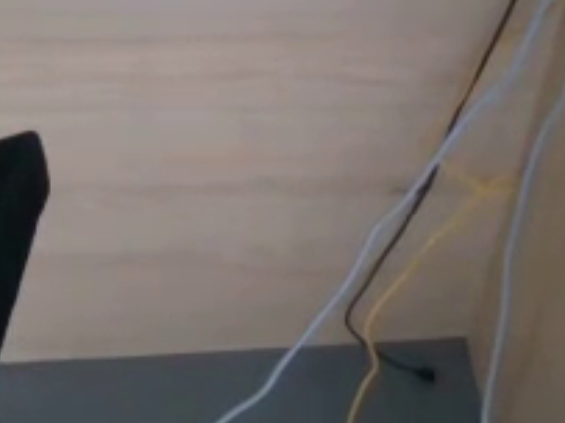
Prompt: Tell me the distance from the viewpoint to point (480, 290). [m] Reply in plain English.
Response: Roughly 1.22 meters.

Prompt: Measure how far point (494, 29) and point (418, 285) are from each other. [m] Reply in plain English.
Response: Estimated: 0.41 meters.

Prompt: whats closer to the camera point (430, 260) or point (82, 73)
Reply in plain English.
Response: Should be point (82, 73).

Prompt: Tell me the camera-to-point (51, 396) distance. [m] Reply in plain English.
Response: Roughly 1.24 meters.

